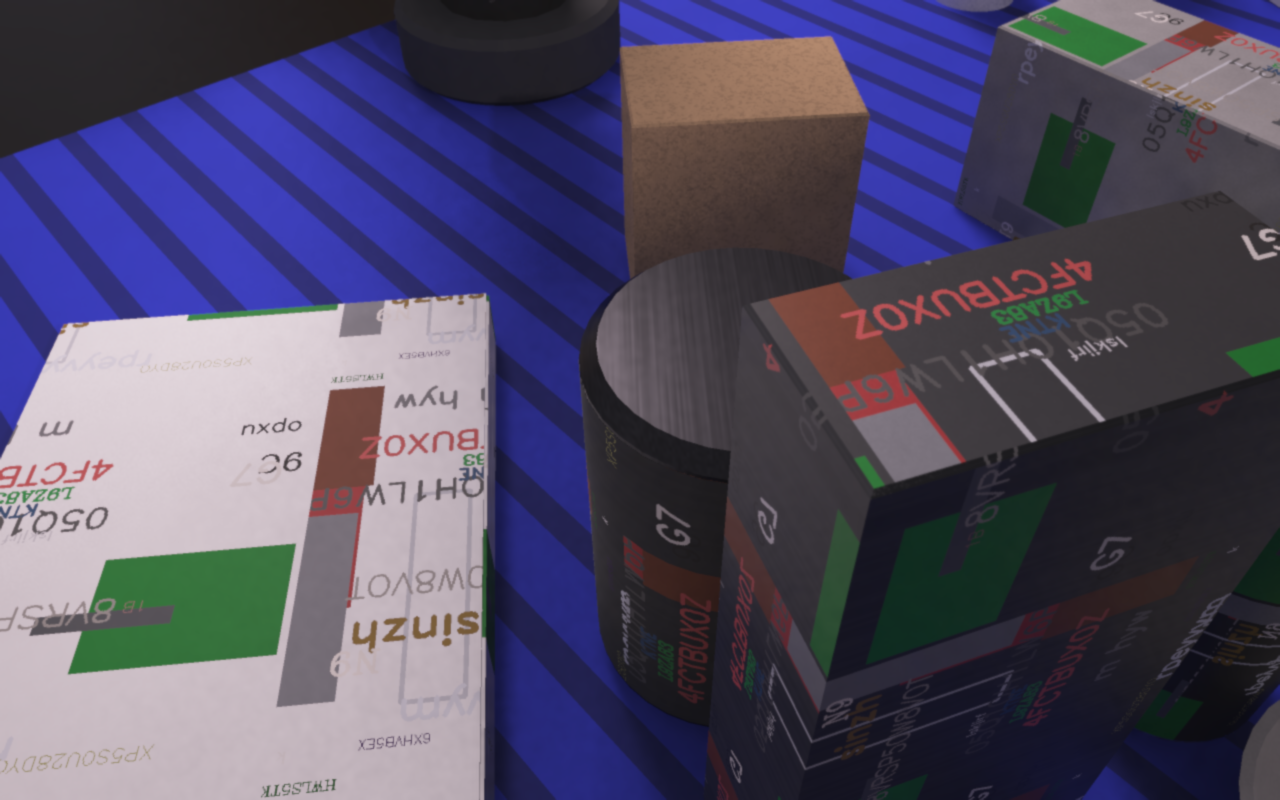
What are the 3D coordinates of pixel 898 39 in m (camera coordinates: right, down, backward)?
(0.144, -0.201, -0.554)

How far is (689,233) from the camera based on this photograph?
35.8 cm

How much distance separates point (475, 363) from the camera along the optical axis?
340 millimetres

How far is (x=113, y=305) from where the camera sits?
399 millimetres

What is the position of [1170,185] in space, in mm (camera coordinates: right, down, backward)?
(188, -76, -354)

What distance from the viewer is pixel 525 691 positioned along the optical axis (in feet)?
0.912

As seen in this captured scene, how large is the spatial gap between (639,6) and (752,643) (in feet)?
1.627

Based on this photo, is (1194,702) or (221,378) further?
(221,378)

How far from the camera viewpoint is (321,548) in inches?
11.27

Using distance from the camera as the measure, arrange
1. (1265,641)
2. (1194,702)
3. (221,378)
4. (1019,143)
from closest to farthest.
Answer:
(1265,641) < (1194,702) < (221,378) < (1019,143)

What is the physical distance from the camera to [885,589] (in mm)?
131

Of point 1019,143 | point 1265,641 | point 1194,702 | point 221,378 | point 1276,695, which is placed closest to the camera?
point 1265,641

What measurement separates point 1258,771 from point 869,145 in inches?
12.62

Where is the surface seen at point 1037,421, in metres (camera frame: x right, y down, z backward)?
(0.049, 0.003, -0.122)

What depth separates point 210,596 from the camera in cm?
27.5

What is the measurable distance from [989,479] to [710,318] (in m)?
0.107

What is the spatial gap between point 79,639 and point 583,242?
241mm

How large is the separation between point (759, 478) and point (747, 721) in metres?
0.066

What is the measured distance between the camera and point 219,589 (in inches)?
10.90

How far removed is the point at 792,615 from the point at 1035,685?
0.054 meters

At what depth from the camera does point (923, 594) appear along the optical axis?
13.6 centimetres

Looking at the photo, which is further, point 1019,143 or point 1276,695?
point 1019,143
